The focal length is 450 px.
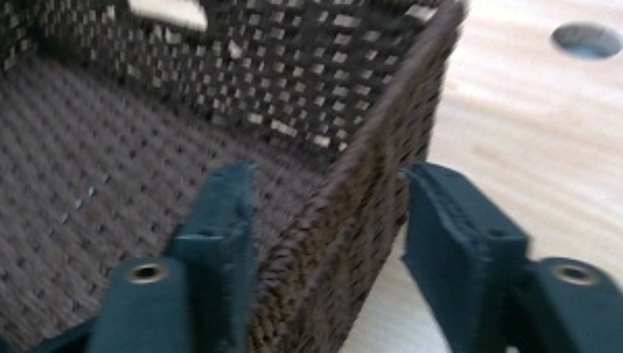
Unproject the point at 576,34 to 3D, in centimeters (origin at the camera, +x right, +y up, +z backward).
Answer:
(21.5, 11.6, -37.3)

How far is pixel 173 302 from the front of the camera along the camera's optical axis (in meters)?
0.06

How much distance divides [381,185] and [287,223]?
90 mm

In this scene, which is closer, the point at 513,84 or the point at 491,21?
the point at 513,84

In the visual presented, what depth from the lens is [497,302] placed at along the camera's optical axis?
0.240 feet

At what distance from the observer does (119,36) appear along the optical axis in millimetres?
323

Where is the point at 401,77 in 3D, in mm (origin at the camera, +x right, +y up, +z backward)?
(33, 36, -167)

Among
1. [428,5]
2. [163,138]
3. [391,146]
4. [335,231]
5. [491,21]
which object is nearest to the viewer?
[335,231]

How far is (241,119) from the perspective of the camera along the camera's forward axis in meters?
0.30

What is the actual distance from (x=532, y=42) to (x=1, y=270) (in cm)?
40.9

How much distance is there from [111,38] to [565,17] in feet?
1.22

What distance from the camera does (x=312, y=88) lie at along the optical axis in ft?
0.85

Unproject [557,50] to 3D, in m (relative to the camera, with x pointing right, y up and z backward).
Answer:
(0.193, 0.099, -0.359)

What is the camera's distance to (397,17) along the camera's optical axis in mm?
212

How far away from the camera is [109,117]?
32.8 cm

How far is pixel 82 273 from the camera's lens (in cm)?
24.4

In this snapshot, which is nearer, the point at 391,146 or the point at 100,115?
the point at 391,146

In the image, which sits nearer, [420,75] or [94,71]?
[420,75]

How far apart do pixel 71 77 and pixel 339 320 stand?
31.0 centimetres

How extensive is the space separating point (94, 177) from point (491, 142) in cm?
26.2

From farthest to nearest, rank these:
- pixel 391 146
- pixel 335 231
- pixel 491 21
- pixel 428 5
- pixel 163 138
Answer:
pixel 491 21 → pixel 163 138 → pixel 428 5 → pixel 391 146 → pixel 335 231

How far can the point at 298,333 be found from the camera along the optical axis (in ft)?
0.48

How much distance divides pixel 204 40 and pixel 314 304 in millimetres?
194
